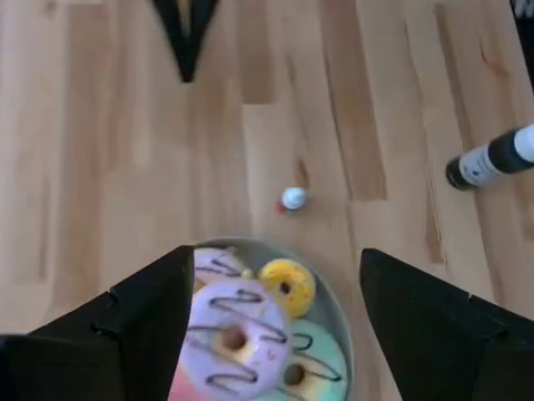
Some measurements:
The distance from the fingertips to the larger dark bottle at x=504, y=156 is 26.2 centimetres.
